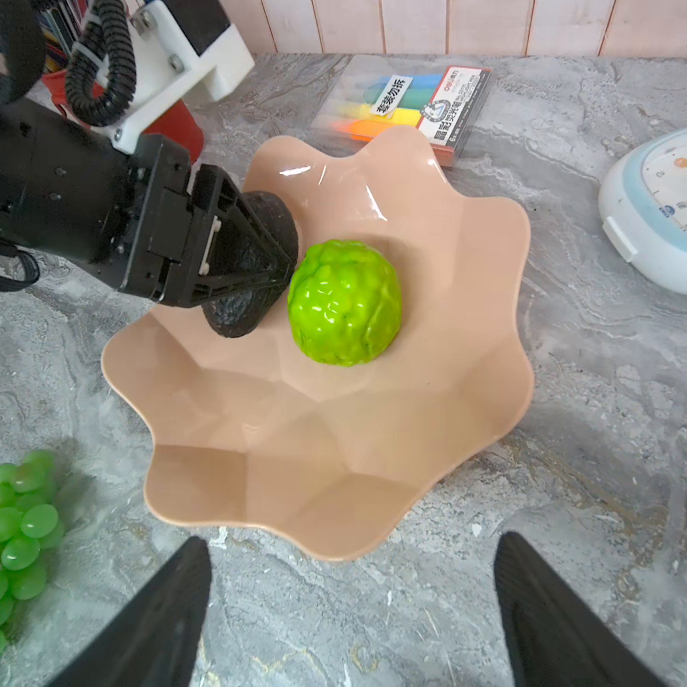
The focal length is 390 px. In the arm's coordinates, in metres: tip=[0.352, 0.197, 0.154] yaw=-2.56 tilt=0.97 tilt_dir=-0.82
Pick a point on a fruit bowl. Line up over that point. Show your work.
Fruit bowl: at (319, 476)
Going straight down, the gripper lands at: (405, 552)
Gap right in the image: about -0.041 m
Gap up in the image: about 0.036 m
Image right, in the arm's axes = (cos(yaw), sin(yaw)) = (cos(-2.56), sin(-2.56)) = (-0.836, -0.549)
Image up, in the arm's axes = (-sin(yaw), cos(yaw)) = (0.549, -0.836)
Move = gap right * image right + gap up * image up = -0.041 * (-0.836, -0.549) + 0.036 * (0.549, -0.836) = (0.054, -0.008) m
Goal = tip + move = (0.352, 0.197) + (0.054, -0.008) = (0.406, 0.189) m
Distance to move = sqrt(0.054^2 + (-0.008)^2) = 0.055 m
Lined up before the move (within 0.02 m)? 0.055 >= 0.02, so no
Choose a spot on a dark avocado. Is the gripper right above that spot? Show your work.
Dark avocado: at (235, 315)
Going straight down, the gripper lands at: (405, 552)
Gap right in the image: about -0.091 m
Gap up in the image: about 0.124 m
Image right, in the arm's axes = (cos(yaw), sin(yaw)) = (cos(-2.56), sin(-2.56)) = (-0.836, -0.549)
Image up, in the arm's axes = (-sin(yaw), cos(yaw)) = (0.549, -0.836)
Move = gap right * image right + gap up * image up = -0.091 * (-0.836, -0.549) + 0.124 * (0.549, -0.836) = (0.144, -0.054) m
Goal = tip + move = (0.352, 0.197) + (0.144, -0.054) = (0.496, 0.143) m
Distance to move = sqrt(0.144^2 + (-0.054)^2) = 0.154 m
Lined up (within 0.02 m)? 0.154 >= 0.02, so no
